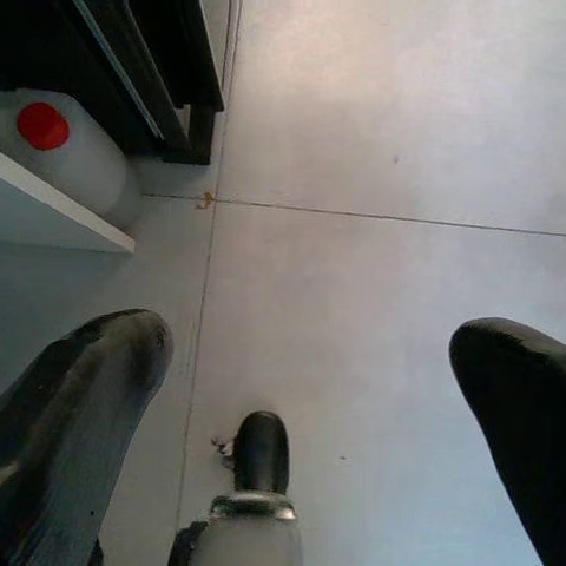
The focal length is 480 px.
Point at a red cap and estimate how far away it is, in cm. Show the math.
Location: (43, 126)
Opposite edges: (28, 141), (57, 112)
Span in pixels = √((57 - 28)² + (141 - 112)²) = 41 px
Real span ≈ 3.9 cm
Depth = focal length × real span / span in pixels = 480 × 3.9 / 41 = 45.7 cm
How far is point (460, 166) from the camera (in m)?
0.689
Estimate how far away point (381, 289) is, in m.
0.671
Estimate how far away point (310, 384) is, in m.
0.661
